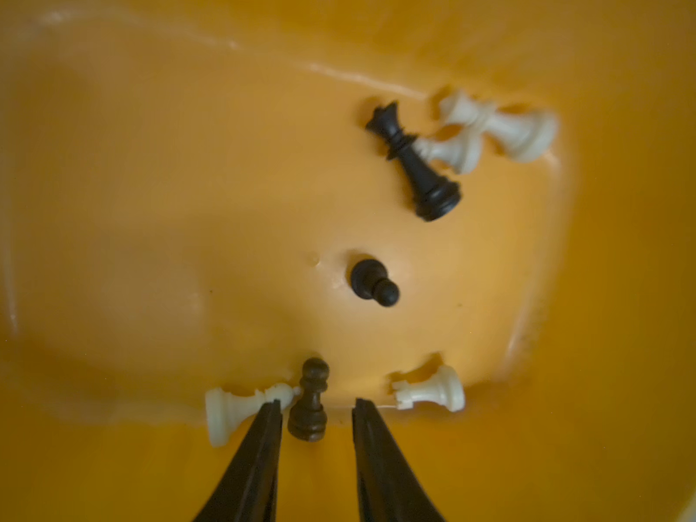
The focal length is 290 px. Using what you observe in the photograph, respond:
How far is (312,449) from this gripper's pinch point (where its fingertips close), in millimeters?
36

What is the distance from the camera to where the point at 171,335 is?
0.356 feet

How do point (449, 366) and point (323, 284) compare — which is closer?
point (323, 284)

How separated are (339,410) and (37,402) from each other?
0.114m

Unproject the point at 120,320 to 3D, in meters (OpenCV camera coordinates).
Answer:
(-0.085, 0.021, 0.101)

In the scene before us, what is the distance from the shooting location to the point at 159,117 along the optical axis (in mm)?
90

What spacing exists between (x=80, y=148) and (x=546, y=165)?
17.5cm

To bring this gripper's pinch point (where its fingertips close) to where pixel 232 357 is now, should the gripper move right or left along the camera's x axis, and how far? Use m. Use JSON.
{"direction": "left", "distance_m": 0.038}

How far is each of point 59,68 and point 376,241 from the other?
11.7 cm

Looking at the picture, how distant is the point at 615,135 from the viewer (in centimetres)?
11.6

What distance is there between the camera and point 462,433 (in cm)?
14.1

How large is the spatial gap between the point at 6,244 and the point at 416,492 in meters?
0.136

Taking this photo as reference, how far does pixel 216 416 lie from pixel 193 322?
1.44 inches

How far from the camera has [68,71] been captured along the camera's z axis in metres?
0.080

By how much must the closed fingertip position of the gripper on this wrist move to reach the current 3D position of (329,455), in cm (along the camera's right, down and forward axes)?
(0.2, 2.7, 2.6)

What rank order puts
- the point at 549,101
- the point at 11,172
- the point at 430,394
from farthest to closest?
the point at 430,394 > the point at 549,101 > the point at 11,172

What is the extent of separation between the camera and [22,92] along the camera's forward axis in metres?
0.077

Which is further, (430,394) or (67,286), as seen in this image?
(430,394)

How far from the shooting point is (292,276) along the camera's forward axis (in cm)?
11.5

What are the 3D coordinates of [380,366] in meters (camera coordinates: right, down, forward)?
(0.014, 0.044, 0.136)

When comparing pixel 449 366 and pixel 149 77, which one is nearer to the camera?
pixel 149 77

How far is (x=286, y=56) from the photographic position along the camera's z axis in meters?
0.094

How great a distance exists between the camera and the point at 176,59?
8.8 centimetres

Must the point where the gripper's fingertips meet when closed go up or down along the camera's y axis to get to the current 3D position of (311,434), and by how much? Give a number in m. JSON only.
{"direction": "down", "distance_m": 0.019}

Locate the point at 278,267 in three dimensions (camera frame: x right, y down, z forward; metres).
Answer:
(-0.028, 0.002, 0.113)

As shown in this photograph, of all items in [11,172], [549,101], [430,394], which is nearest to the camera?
[11,172]

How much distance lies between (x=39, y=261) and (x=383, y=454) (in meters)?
0.122
